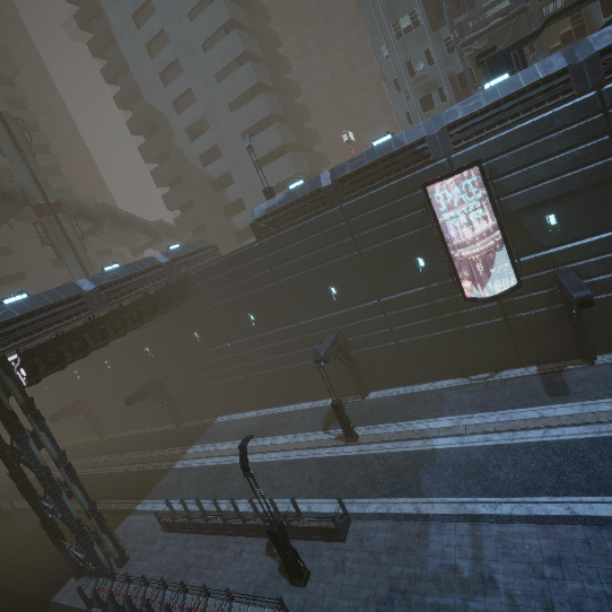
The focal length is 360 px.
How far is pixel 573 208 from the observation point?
16.8 metres

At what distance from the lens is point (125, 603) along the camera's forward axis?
1569cm

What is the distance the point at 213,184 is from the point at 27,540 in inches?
1332

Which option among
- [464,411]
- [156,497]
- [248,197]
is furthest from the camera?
[248,197]

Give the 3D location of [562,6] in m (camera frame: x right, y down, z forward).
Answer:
(17.24, -20.19, 24.04)

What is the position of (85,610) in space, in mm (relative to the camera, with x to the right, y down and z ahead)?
(-10121, 13875, 16810)

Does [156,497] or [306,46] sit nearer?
[156,497]

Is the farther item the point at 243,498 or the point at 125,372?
the point at 125,372

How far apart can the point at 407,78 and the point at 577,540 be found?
30633 millimetres

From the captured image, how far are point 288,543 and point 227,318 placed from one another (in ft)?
53.3

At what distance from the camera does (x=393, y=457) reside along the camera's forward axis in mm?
17836

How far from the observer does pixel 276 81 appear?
36.9 metres

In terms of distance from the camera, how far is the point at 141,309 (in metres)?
22.5

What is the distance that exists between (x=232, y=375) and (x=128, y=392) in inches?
520

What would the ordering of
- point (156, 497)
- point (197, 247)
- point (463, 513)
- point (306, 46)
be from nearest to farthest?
point (463, 513)
point (156, 497)
point (197, 247)
point (306, 46)

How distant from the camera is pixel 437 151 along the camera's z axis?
18.0 metres

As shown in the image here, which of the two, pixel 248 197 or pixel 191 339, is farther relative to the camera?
pixel 248 197

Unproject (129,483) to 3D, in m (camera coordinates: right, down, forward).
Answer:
(-12.82, 12.81, 26.29)

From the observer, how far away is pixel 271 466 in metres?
21.2

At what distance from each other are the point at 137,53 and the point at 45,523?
4199 cm

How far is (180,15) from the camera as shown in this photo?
33368 mm

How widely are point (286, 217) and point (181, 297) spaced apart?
32.8ft

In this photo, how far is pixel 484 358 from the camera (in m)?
20.9
